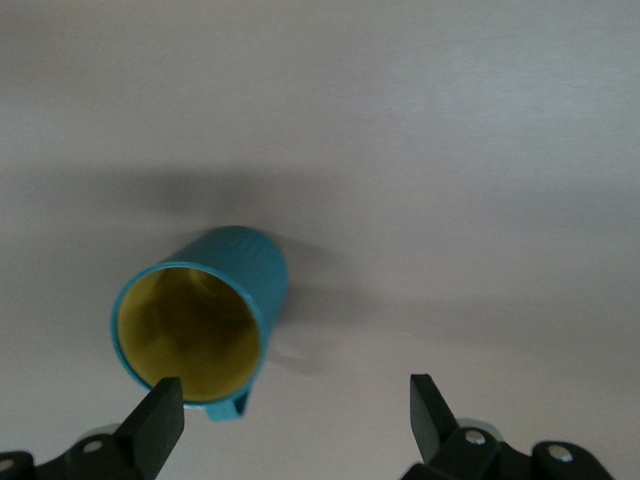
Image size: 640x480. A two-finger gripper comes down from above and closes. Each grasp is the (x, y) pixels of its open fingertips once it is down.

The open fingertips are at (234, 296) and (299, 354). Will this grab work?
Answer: No

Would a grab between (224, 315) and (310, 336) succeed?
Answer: Yes

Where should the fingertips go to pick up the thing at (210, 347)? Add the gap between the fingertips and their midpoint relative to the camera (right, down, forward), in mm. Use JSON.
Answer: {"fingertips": [[172, 242], [269, 363]], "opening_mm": 90, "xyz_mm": [-58, 36, 222]}

